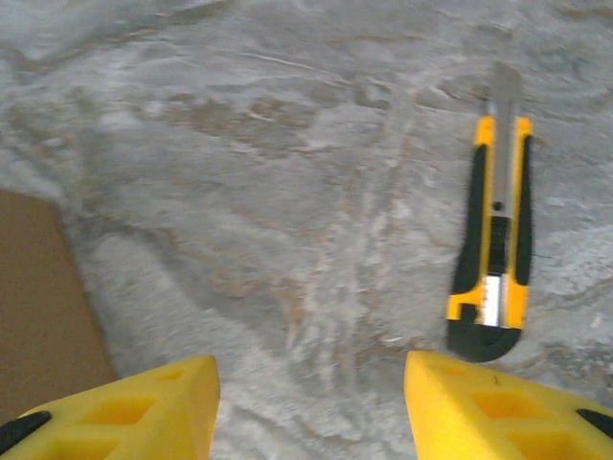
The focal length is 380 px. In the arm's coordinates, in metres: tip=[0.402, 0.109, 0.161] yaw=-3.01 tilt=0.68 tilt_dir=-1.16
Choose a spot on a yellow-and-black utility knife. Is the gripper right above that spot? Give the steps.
Yellow-and-black utility knife: at (493, 259)
Where the gripper would land: (363, 333)
Error right in the picture ≈ 0.076 m
Error up in the picture ≈ 0.040 m
Picture right, in the arm's axes = (cos(yaw), sin(yaw)) = (cos(-3.01), sin(-3.01)) = (-0.991, -0.131)
Picture up, in the arm's axes = (-sin(yaw), cos(yaw)) = (0.131, -0.991)
Move = error right × picture right + error up × picture up = 0.076 × (-0.991, -0.131) + 0.040 × (0.131, -0.991) = (-0.070, -0.050) m
Goal = tip + move = (0.402, 0.109) + (-0.070, -0.050) = (0.332, 0.059) m
Length of the move = √((-0.070)² + (-0.050)²) = 0.086 m
Lined up (within 0.02 m)? 0.086 ≥ 0.02, so no
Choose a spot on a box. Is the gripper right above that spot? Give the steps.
Box: at (38, 307)
Where the gripper would land: (363, 333)
Error right in the picture ≈ -0.194 m
Error up in the picture ≈ 0.020 m
Picture right, in the arm's axes = (cos(yaw), sin(yaw)) = (cos(-3.01), sin(-3.01)) = (-0.991, -0.131)
Picture up, in the arm's axes = (-sin(yaw), cos(yaw)) = (0.131, -0.991)
Move = error right × picture right + error up × picture up = -0.194 × (-0.991, -0.131) + 0.020 × (0.131, -0.991) = (0.195, 0.006) m
Goal = tip + move = (0.402, 0.109) + (0.195, 0.006) = (0.597, 0.115) m
Length of the move = √(0.195² + 0.006²) = 0.195 m
Lined up (within 0.02 m)? 0.195 ≥ 0.02, so no
